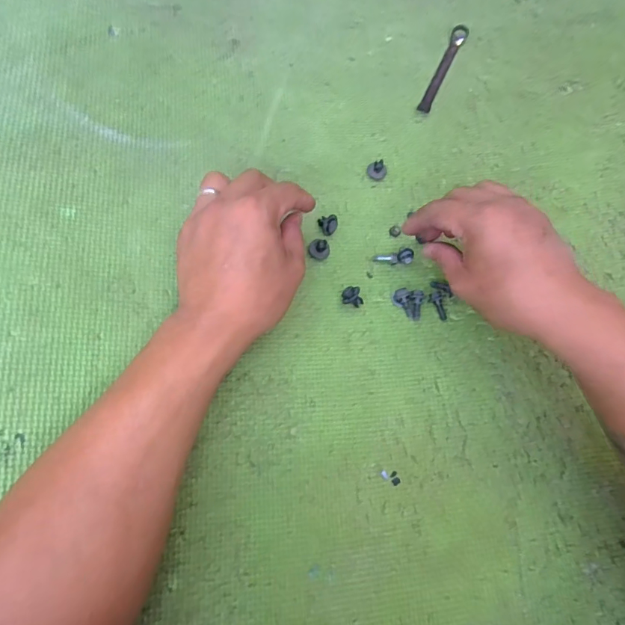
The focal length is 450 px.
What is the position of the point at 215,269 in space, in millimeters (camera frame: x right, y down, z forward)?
(-66, -29, 307)

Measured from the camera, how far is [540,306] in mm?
306

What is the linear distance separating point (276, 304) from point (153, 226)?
13.4 centimetres

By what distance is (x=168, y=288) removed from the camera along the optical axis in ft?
1.173

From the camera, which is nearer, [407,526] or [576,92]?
[407,526]

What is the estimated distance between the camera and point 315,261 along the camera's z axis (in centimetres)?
41.1

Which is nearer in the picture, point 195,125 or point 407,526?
point 407,526

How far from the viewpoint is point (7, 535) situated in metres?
0.222

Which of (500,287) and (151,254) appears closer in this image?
(500,287)

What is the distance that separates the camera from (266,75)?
18.63 inches

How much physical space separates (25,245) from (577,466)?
0.466m

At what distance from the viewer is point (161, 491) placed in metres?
0.261

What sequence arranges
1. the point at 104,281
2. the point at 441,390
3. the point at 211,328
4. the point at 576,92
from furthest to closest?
the point at 576,92, the point at 441,390, the point at 104,281, the point at 211,328

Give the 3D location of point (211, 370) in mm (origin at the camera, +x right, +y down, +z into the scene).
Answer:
(-64, 37, 288)

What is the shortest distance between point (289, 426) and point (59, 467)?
164mm

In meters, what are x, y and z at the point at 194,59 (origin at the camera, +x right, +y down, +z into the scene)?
(-0.120, -0.256, 0.454)

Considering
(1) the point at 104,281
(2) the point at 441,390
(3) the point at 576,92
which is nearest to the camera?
(1) the point at 104,281

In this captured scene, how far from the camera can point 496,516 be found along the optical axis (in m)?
0.357

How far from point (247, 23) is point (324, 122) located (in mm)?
148

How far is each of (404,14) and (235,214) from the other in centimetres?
41.8

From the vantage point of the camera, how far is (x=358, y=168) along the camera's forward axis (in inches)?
18.03

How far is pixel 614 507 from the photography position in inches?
14.25

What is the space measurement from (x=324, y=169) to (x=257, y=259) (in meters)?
0.185
